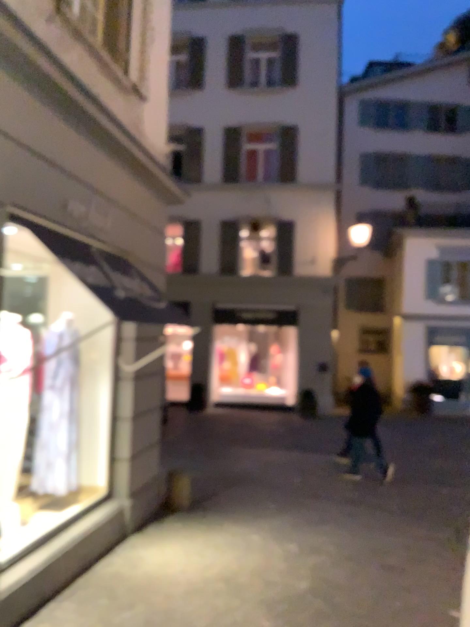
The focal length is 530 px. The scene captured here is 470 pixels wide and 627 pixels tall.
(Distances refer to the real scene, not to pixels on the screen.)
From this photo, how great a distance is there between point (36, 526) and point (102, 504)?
795mm

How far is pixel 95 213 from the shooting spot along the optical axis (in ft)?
14.6

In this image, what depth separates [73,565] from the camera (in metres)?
4.18

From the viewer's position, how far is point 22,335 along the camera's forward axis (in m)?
4.32

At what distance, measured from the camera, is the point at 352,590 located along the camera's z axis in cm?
423

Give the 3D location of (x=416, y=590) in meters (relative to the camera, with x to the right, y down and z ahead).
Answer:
(1.47, 2.29, 4.30)

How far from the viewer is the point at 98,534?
4.69 m

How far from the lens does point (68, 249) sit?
3.78 metres

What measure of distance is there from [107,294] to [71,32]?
2130 mm

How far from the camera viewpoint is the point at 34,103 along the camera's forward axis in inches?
138

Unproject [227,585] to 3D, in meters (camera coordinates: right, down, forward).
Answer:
(-0.05, 2.20, 4.22)

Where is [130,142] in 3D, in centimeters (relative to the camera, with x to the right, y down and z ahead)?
(-97, -153, 495)

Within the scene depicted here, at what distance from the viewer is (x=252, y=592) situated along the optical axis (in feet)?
13.5

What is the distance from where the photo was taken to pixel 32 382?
15.3 feet

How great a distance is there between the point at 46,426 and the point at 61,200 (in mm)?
2117
